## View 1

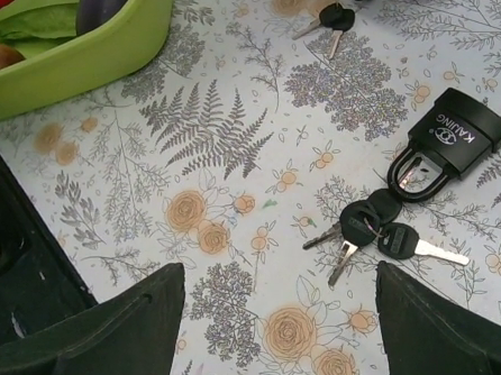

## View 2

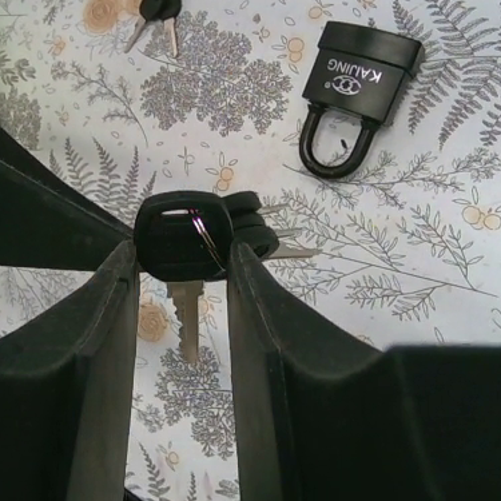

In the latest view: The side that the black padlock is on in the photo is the right.
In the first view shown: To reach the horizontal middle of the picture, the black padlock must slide left.
